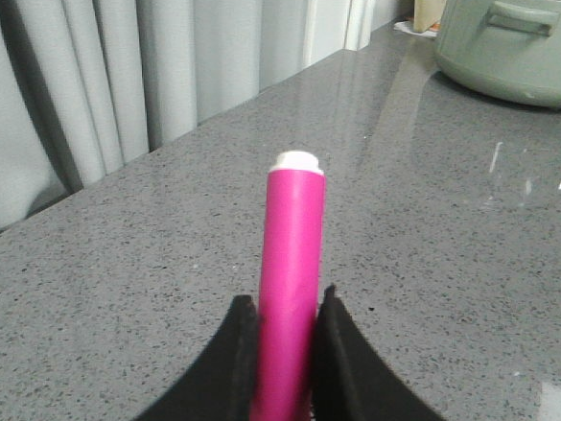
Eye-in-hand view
Where along the depth axis is the surface at (556,1), counting from the camera? Measure in m. A rough figure will do. Answer: 0.50 metres.
I'm trying to figure out if the surface at (526,134) or the surface at (531,330) is closer to the camera. Which? Answer: The surface at (531,330).
what's the real distance the surface at (363,326) to the surface at (556,1)
Measure in m. A rough figure will do. Answer: 0.43 metres.
From this vantage point, how far off is the surface at (185,124)? Measure in m. A rough figure will do. Answer: 0.51 metres.
Q: distance between the surface at (526,134) and the surface at (2,11)? Measure in m. A rough figure will do. Answer: 0.51 metres.
